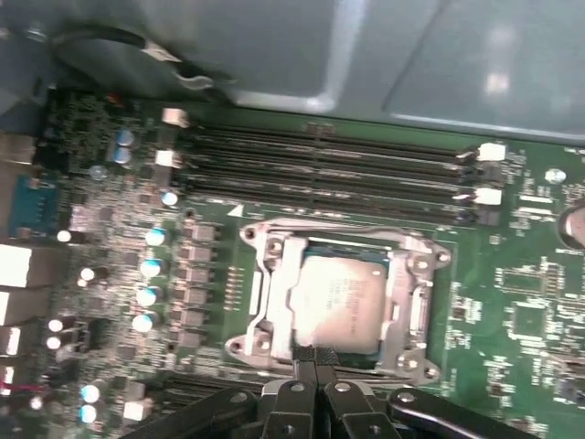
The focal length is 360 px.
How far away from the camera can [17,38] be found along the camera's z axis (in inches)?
5.24

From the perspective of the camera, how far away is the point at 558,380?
6.81 inches

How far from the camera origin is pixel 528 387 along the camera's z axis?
0.174 metres

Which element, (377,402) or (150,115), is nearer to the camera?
(377,402)

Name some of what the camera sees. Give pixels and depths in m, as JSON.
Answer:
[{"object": "motherboard", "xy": [512, 303], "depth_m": 0.177}, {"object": "cpu", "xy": [339, 301], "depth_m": 0.171}]

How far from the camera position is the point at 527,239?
0.586 ft

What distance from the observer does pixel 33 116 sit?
0.580 feet

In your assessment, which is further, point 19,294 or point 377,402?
point 19,294

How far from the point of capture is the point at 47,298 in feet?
0.585

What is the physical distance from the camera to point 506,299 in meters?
0.177

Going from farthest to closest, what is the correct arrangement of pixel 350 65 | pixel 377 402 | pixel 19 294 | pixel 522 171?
pixel 522 171 → pixel 19 294 → pixel 350 65 → pixel 377 402

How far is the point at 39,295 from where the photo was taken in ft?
0.568

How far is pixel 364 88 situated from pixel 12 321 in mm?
186

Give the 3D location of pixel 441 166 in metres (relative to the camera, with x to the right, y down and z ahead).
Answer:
(0.074, -0.028, 0.179)

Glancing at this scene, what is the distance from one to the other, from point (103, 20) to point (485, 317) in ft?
0.680

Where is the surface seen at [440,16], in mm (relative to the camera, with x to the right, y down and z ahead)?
(42, -60, 103)

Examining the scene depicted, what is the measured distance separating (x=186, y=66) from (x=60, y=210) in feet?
0.328

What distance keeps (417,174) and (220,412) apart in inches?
5.42
